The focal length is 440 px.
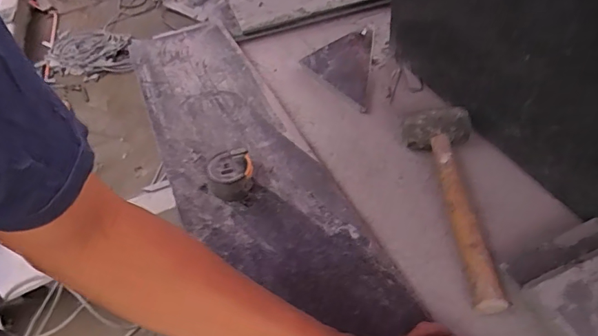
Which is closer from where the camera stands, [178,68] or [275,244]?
[275,244]

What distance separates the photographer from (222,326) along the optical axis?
36.9 cm

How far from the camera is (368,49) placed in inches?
36.09

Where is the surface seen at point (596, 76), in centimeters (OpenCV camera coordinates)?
(33.6, -10.4, 49.5)

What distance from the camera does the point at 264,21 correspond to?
3.446ft

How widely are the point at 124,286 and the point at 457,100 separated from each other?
2.067ft

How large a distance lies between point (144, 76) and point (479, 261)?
729 mm

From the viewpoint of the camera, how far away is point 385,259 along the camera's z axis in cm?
54.9

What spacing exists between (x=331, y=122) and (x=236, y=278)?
48.6cm

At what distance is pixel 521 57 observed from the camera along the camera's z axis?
23.32 inches

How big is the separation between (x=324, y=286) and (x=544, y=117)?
37.4 centimetres

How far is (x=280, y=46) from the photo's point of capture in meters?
1.027

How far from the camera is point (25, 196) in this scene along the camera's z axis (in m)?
0.252

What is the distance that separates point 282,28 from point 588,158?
728mm

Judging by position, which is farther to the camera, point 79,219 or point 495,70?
point 495,70

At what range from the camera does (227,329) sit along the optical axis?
371 millimetres

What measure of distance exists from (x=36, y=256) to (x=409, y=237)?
439 millimetres

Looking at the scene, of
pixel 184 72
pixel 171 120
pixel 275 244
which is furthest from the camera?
pixel 184 72

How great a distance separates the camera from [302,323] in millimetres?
381

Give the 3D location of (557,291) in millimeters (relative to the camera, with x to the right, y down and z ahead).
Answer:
(263, 126, 446)

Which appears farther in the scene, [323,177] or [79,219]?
[323,177]

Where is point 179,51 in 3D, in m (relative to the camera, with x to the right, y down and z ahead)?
(-0.267, -0.259, 0.980)

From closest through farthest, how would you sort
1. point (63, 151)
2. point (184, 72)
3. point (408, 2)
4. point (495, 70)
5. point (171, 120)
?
point (63, 151) < point (495, 70) < point (171, 120) < point (184, 72) < point (408, 2)
